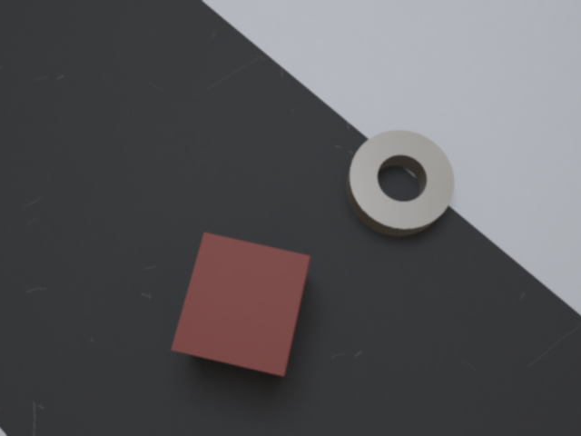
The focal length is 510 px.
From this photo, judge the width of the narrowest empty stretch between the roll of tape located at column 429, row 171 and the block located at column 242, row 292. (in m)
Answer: 0.051
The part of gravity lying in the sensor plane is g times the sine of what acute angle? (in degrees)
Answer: 16
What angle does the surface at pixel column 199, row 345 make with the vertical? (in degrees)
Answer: 90
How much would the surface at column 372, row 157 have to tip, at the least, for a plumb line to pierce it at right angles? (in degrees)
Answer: 0
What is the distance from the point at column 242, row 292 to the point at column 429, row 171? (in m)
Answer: 0.147
